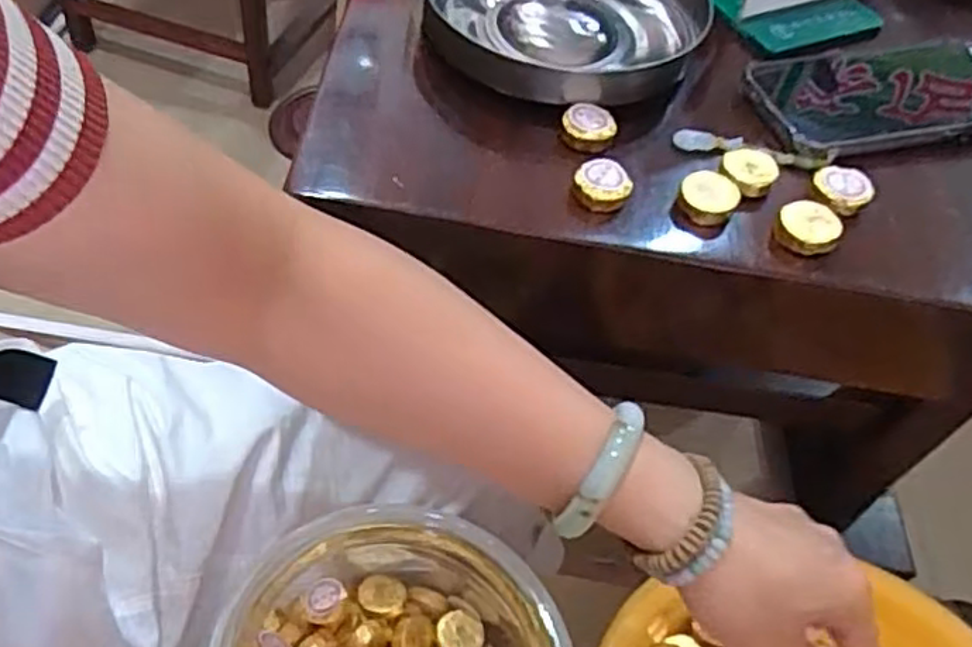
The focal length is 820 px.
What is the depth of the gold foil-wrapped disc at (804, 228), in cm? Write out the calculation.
Endpoints: (773, 228), (844, 228)
Actual size ≈ 3.8 cm
Size in the image = 844 - 773 = 71 px
Depth = focal length × actual size / size in the image = 820 × 3.8 / 71 = 43.9 cm
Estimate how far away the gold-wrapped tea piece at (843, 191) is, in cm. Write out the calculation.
Endpoints: (820, 168), (866, 206)
Actual size ≈ 3.3 cm
Size in the image = √((866 - 820)² + (206 - 168)²) = 60 px
Depth = focal length × actual size / size in the image = 820 × 3.3 / 60 = 45.1 cm
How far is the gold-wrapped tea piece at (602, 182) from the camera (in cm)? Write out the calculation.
Endpoints: (571, 186), (633, 186)
Actual size ≈ 3.4 cm
Size in the image = 633 - 571 = 62 px
Depth = focal length × actual size / size in the image = 820 × 3.4 / 62 = 45.0 cm
